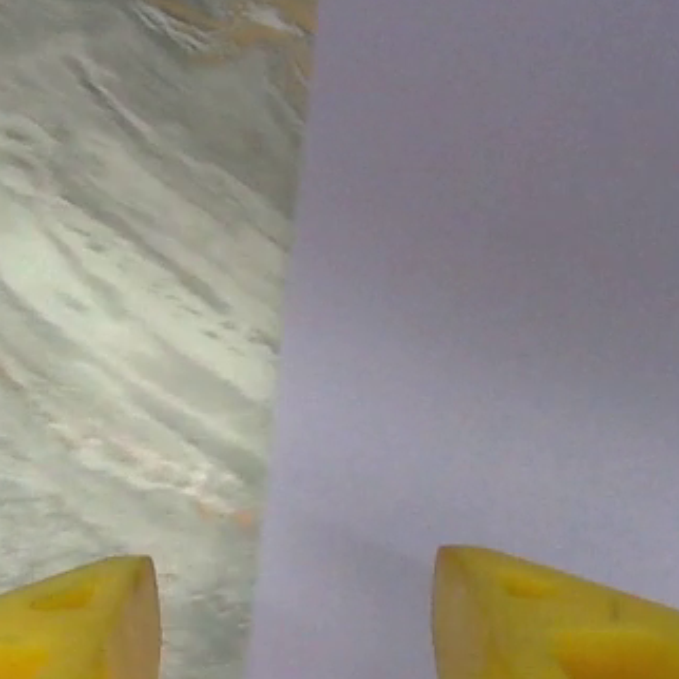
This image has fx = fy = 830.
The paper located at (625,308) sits 2.8 in from the gripper's fingertips.
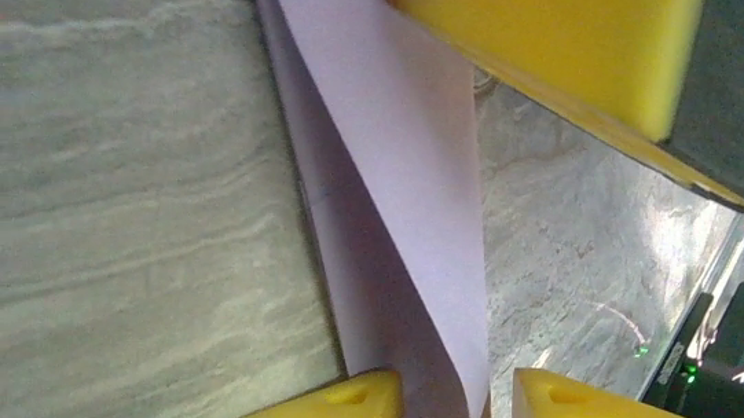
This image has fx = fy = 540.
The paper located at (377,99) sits 2.1 in from the gripper's fingertips.
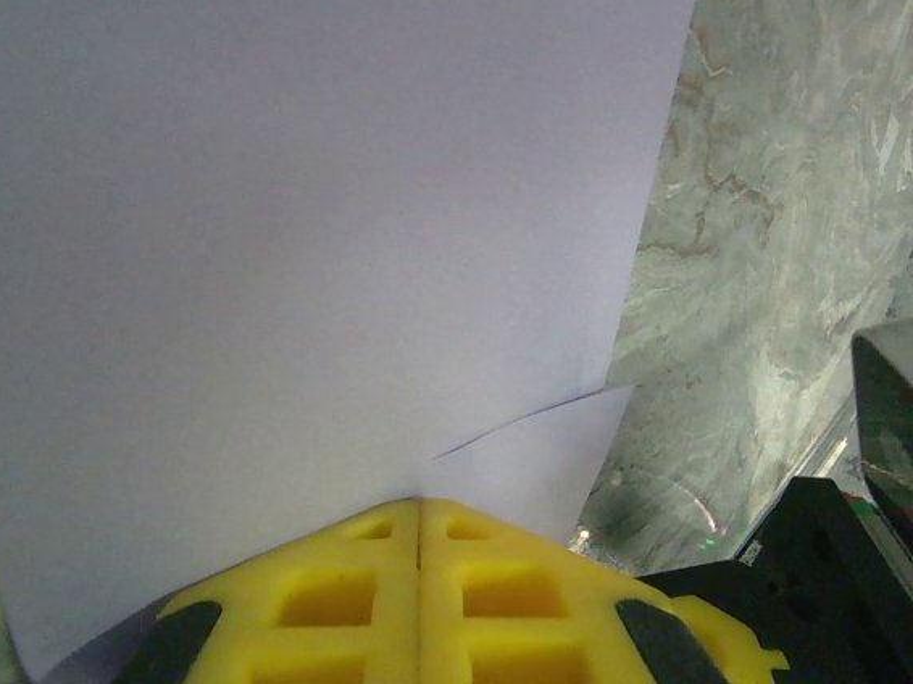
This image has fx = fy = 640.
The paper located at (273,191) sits 2.3 in from the gripper's fingertips.
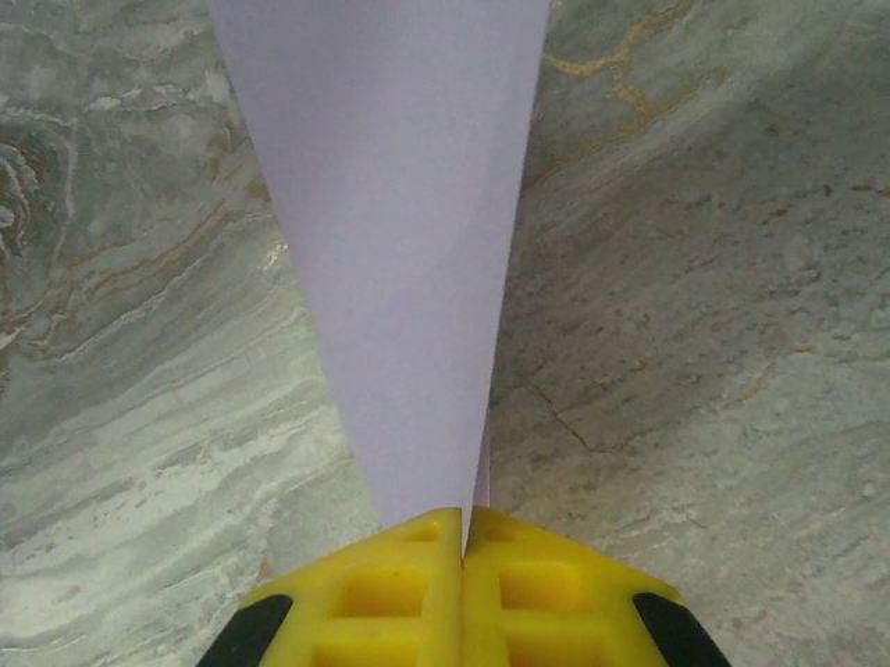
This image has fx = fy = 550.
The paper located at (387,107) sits 3.6 in from the gripper's fingertips.
